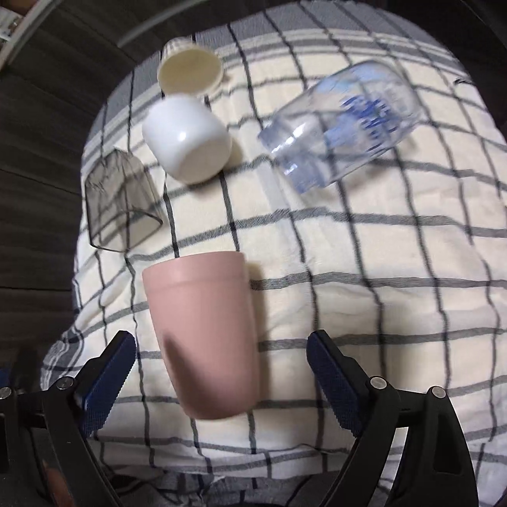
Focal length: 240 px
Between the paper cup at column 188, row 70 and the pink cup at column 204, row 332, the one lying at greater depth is the paper cup.
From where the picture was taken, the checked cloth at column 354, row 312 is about six inches away.
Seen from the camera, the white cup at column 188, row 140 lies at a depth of six inches.
